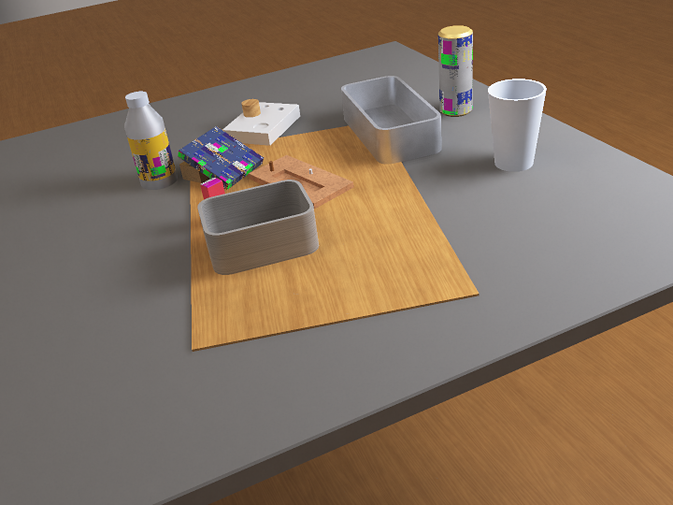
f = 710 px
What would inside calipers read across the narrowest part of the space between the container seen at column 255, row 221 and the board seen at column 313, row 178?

~2.6cm

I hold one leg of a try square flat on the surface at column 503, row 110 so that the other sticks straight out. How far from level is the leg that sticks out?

~6°

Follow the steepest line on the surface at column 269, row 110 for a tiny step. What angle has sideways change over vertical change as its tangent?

~89°

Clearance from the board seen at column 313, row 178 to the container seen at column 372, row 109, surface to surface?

~7.5cm

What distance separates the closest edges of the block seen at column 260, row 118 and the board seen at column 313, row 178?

~6.6cm

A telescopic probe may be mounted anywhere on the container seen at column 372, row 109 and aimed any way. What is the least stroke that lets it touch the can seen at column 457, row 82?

~5.0cm

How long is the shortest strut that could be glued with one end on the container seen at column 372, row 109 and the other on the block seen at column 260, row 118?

~8.1cm

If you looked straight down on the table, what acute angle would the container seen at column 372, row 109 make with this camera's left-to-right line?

~74°

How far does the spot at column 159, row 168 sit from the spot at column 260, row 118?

~21.6cm

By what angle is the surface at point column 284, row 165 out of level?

~0°

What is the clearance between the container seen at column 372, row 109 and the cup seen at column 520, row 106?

~7.8cm

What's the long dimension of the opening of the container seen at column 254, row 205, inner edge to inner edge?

~12.3cm

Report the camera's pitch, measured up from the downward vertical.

~56°

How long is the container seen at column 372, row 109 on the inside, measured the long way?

~19.3cm

